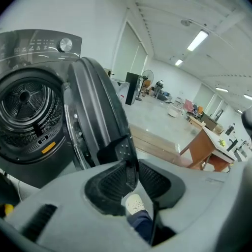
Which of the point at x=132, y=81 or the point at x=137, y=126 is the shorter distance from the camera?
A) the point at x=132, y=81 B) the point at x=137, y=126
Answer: B
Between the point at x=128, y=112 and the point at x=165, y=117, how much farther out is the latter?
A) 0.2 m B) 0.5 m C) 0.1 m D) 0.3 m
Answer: B
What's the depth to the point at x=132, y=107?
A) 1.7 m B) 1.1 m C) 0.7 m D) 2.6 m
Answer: D
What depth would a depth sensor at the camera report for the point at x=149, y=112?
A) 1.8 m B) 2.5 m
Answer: B
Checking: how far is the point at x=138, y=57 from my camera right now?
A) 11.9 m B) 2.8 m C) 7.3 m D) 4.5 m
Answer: B
